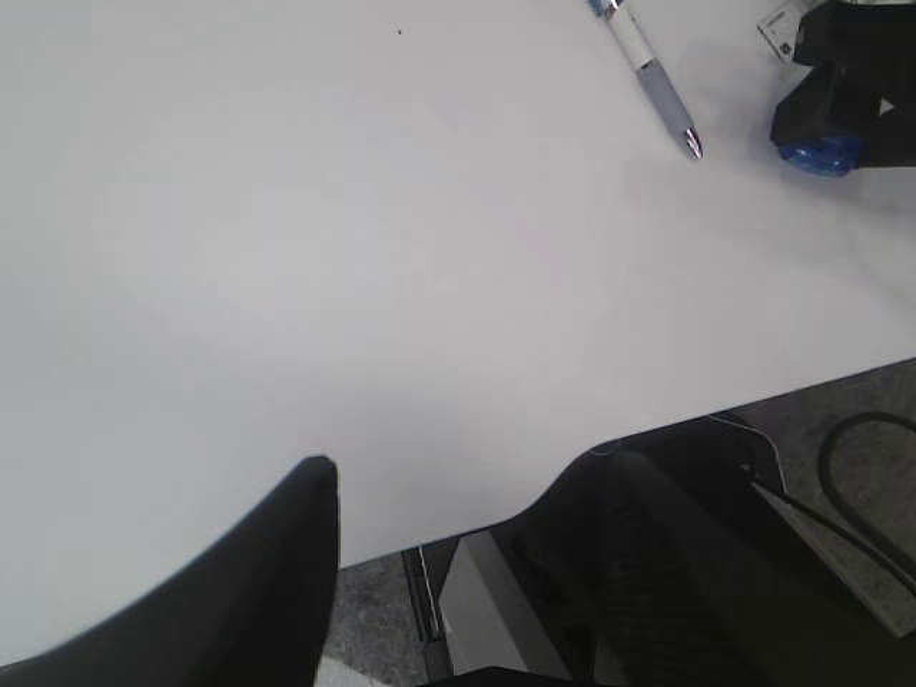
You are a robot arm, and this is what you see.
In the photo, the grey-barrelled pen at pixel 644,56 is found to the right of the gripper.
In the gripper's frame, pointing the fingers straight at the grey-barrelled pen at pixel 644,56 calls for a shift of 9.1 centimeters to the right and 6.9 centimeters up.
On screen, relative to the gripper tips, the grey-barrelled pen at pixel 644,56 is higher.
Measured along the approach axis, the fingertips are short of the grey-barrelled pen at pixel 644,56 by 28.6 centimeters.
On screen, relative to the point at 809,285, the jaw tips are lower.
